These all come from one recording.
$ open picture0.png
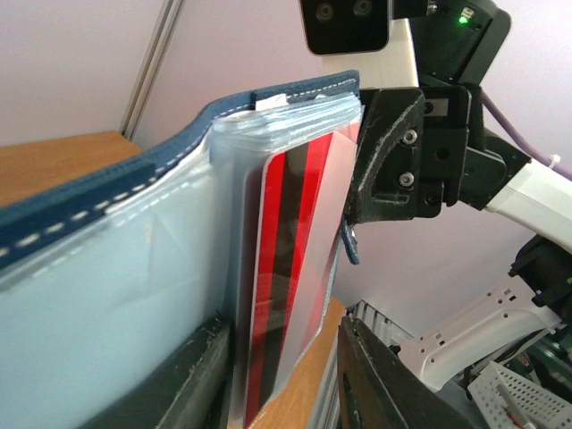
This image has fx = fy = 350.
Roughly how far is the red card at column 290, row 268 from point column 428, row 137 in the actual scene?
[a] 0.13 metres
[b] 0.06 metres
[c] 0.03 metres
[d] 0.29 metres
[a] 0.13 metres
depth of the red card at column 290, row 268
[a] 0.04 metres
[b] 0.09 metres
[b] 0.09 metres
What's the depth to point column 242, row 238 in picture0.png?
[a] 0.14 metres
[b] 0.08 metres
[b] 0.08 metres
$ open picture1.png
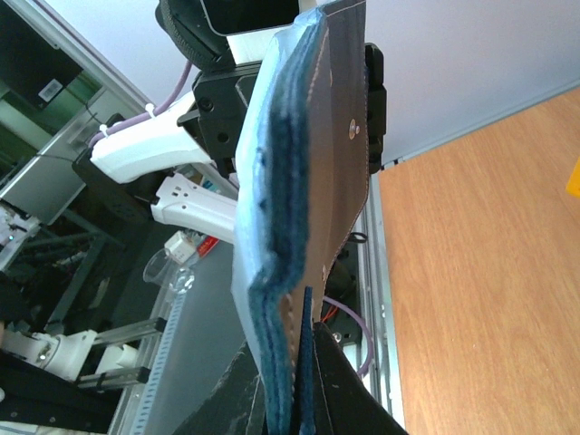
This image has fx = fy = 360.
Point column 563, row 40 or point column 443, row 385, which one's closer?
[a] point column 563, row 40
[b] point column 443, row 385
[b] point column 443, row 385
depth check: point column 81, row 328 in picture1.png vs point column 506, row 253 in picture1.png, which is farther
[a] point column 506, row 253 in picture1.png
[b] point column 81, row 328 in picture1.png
[b] point column 81, row 328 in picture1.png
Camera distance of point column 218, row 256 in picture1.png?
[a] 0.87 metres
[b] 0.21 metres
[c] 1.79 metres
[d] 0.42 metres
[a] 0.87 metres
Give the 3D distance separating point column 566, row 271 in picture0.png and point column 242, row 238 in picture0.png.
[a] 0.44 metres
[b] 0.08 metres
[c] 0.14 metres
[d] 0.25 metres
[a] 0.44 metres
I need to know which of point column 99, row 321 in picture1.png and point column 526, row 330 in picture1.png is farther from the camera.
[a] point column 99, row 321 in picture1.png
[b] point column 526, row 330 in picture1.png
[a] point column 99, row 321 in picture1.png
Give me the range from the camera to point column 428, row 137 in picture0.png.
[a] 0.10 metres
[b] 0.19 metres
[b] 0.19 metres
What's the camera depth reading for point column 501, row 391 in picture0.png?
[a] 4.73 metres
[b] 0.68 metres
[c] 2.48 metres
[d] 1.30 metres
[b] 0.68 metres
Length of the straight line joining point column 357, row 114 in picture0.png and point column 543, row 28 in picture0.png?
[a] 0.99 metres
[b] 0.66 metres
[b] 0.66 metres
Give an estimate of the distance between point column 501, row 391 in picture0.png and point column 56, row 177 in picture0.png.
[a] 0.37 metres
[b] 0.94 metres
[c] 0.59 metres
[b] 0.94 metres
